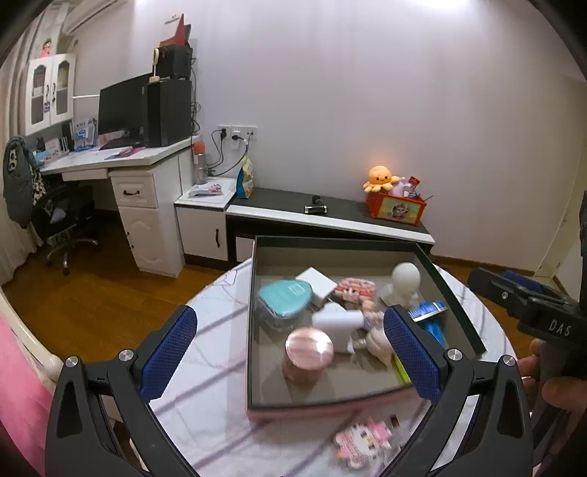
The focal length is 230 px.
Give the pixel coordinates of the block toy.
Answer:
(361, 442)

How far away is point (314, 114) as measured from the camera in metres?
1.147

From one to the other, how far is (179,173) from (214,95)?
52.7cm

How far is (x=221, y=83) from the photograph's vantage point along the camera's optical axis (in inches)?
41.79

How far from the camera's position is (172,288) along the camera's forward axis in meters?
1.165

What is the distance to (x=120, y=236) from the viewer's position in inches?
57.44

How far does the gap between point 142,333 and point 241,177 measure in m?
0.987

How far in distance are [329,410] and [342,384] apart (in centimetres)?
6.0

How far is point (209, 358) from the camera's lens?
0.217 meters

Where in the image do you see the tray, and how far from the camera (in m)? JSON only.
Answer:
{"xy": [441, 285], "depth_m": 0.281}

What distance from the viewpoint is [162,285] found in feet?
3.835

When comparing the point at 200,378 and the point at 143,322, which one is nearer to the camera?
the point at 200,378

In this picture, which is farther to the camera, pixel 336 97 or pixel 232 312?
pixel 336 97

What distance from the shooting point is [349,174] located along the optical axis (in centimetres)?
132.5

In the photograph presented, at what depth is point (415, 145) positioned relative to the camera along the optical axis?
3.824 feet

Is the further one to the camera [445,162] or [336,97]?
[445,162]

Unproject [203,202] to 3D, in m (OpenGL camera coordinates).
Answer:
(-0.447, 0.206, -1.123)

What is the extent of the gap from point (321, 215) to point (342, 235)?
0.506ft

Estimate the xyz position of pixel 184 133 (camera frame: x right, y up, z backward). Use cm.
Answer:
(-60.1, 62.5, -110.4)
